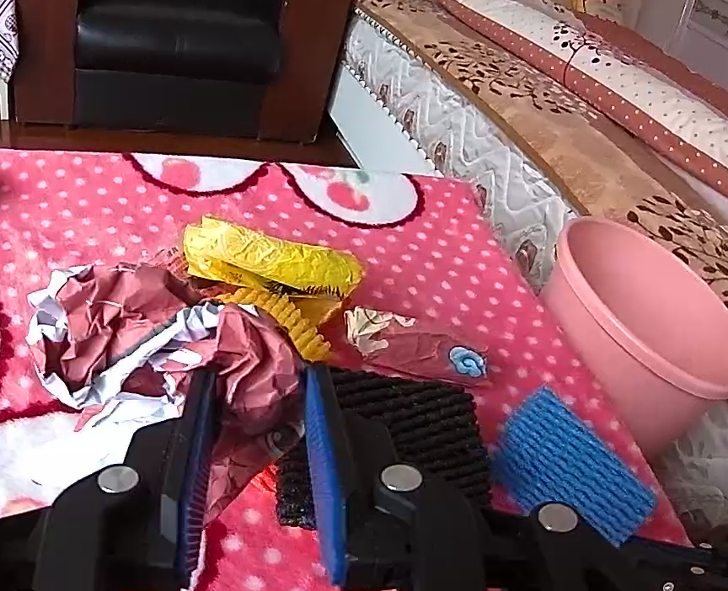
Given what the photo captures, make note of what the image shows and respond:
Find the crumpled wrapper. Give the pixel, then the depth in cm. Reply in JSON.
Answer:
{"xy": [249, 367], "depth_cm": 11.2}

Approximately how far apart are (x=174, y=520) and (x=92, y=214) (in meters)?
0.295

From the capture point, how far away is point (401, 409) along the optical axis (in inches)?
8.96

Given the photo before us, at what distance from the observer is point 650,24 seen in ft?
7.598

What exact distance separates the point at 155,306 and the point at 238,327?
2.5cm

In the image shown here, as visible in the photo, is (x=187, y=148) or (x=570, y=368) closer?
(x=570, y=368)

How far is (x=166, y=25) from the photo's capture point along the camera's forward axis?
1141mm

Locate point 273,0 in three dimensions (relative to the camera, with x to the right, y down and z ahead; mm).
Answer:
(-231, -846, 1304)

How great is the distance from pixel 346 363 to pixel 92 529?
0.759 ft

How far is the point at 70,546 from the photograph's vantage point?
0.057 metres

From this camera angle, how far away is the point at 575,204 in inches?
26.46

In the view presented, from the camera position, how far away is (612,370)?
0.353 m

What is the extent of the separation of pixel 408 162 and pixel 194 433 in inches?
41.91

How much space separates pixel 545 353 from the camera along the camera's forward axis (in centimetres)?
34.4

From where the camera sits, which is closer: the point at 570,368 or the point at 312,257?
the point at 312,257

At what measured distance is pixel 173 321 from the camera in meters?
0.118

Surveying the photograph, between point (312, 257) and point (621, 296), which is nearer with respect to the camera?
point (312, 257)

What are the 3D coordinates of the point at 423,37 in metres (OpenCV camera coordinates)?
(0.152, -0.561, 1.047)
